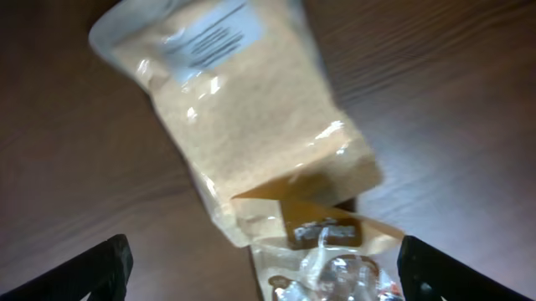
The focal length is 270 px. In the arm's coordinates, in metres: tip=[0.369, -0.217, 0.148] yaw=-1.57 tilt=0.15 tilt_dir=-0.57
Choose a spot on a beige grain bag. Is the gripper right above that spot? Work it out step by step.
Beige grain bag: at (250, 109)
Spot straight below the gripper: (252, 144)
Error right in the image: about -0.001 m
Error up in the image: about 0.028 m
Image right, in the arm's axes = (cos(yaw), sin(yaw)) = (cos(-1.57), sin(-1.57)) = (0.001, -1.000)
Image up, in the arm's axes = (-sin(yaw), cos(yaw)) = (1.000, 0.001)
Move = error right * image right + error up * image up = -0.001 * (0.001, -1.000) + 0.028 * (1.000, 0.001) = (0.028, 0.001) m
New position = tip + move = (0.369, -0.217) + (0.028, 0.001) = (0.397, -0.216) m
Distance to move = sqrt(0.028^2 + 0.001^2) = 0.028 m
Lined up (within 0.02 m)? 0.028 >= 0.02, so no
